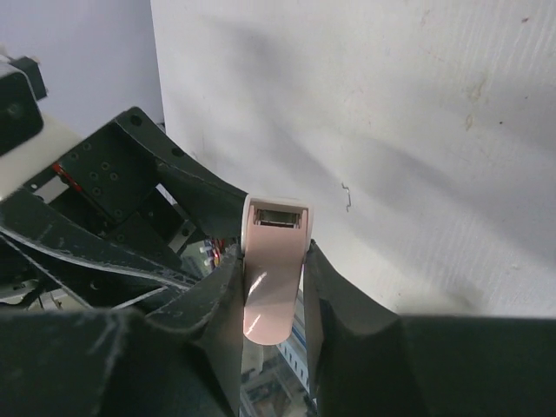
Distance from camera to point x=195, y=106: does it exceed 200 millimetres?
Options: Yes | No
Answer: Yes
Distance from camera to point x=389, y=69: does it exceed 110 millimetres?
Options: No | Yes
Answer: Yes
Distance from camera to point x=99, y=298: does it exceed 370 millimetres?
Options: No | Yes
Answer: No
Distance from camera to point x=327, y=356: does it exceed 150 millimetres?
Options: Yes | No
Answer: No
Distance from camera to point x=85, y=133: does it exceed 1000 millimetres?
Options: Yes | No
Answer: No
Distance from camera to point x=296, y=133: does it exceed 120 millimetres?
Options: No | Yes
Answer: Yes
